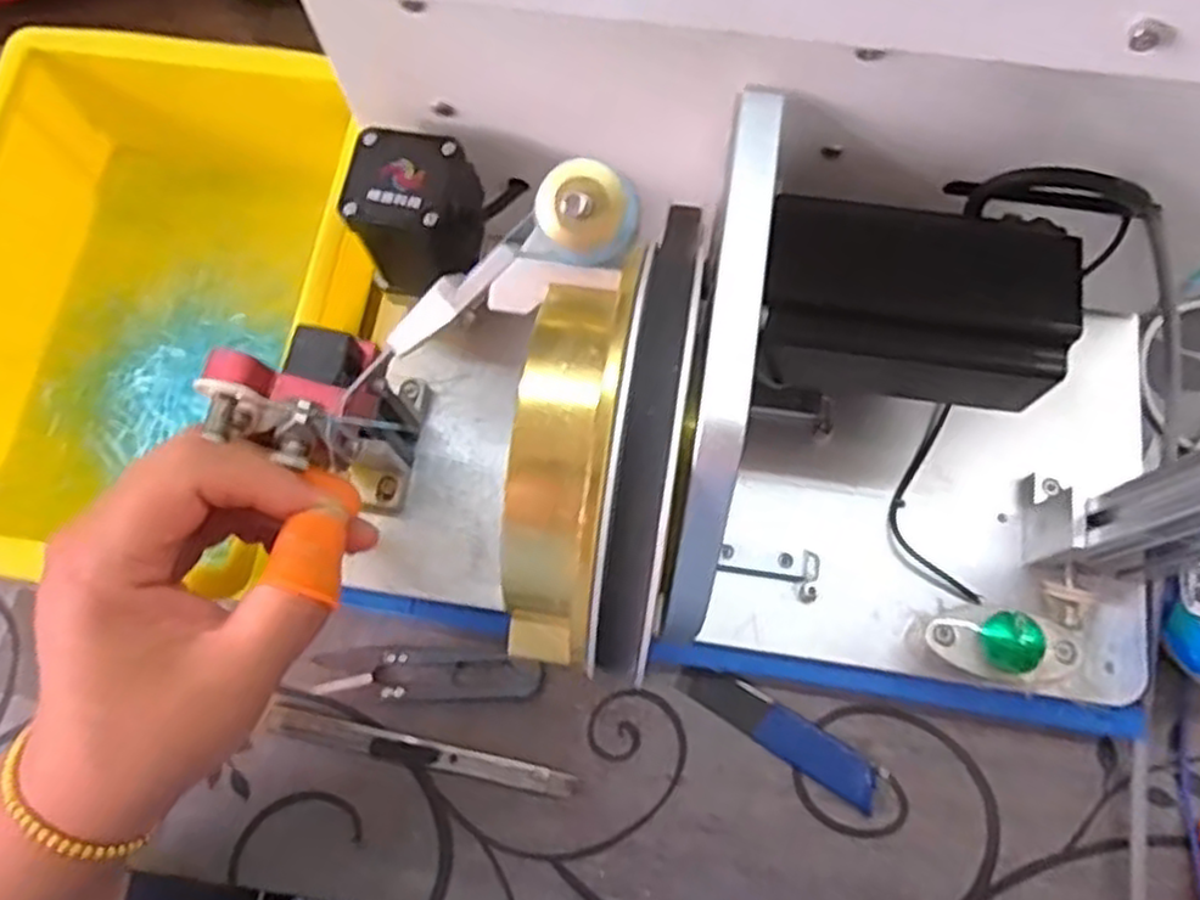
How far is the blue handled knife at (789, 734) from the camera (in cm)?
36.2
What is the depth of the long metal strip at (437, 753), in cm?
36.5
